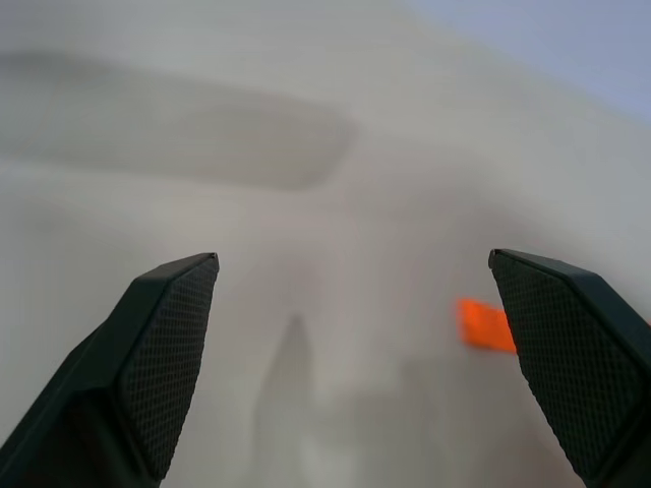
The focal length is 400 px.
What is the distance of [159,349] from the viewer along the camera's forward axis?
6.7 centimetres

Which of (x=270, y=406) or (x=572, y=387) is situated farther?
(x=270, y=406)

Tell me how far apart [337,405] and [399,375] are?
1.22 inches

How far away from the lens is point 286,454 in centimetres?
14.1

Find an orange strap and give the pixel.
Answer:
(485, 324)

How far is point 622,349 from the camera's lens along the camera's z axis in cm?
6.0

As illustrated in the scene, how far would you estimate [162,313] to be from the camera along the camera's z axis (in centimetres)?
6.8

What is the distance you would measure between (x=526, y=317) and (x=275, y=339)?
0.106m

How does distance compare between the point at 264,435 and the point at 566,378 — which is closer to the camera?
the point at 566,378

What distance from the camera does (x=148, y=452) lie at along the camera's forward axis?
0.207 feet

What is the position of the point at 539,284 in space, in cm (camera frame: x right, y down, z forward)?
(4.4, 0.8, 8.0)

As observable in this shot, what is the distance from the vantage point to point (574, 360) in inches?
2.74

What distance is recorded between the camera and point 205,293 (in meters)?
0.096

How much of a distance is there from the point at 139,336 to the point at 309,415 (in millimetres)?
108

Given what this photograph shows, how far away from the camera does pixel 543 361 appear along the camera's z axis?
0.078m

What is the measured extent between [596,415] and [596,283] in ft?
0.073

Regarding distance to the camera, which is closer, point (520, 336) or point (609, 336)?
point (609, 336)

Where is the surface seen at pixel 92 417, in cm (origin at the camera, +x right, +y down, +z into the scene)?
(-3.2, 2.4, 5.5)
